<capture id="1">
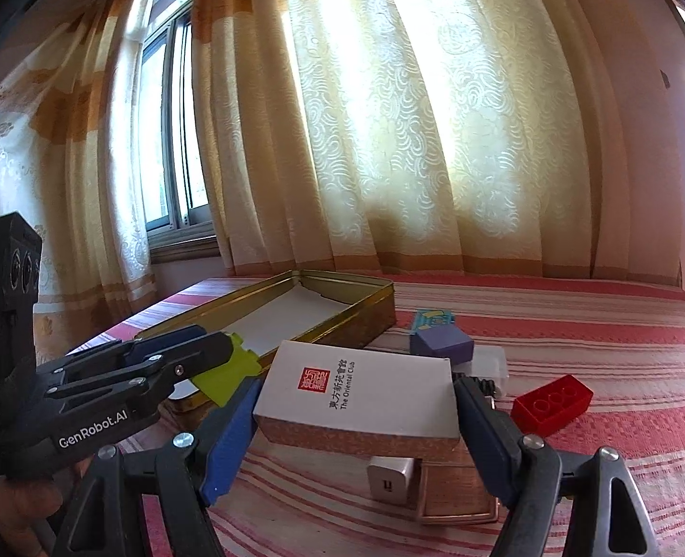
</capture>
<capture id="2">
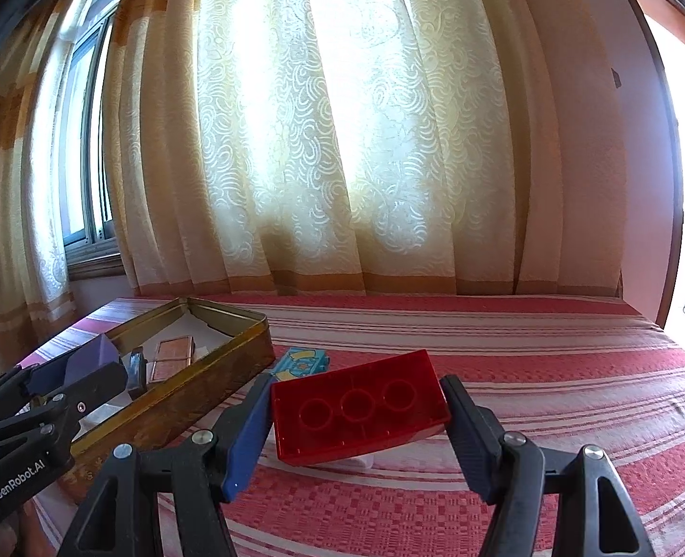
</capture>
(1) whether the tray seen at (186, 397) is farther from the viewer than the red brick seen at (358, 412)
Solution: yes
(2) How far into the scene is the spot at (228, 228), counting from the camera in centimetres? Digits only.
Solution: 48.0
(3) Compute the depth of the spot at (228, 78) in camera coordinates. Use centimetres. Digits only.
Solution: 40.9
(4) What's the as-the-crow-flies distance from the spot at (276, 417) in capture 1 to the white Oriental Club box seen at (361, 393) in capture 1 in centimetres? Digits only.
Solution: 3.2
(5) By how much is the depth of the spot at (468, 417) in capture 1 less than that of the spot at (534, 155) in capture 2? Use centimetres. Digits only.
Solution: 25.5
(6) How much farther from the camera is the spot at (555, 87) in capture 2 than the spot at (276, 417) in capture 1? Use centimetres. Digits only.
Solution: 20.0
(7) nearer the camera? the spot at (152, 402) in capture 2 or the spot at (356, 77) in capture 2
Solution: spot at (152, 402) in capture 2
